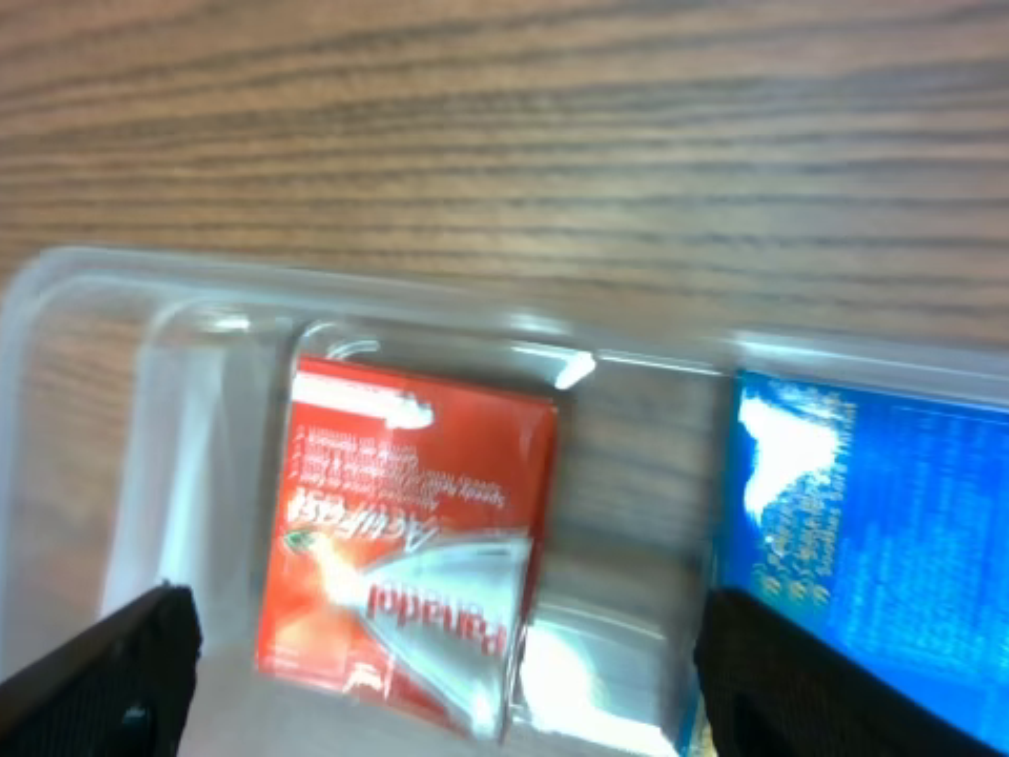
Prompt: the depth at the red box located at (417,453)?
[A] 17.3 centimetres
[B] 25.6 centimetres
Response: A

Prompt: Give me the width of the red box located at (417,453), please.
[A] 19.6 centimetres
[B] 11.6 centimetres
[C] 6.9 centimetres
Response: C

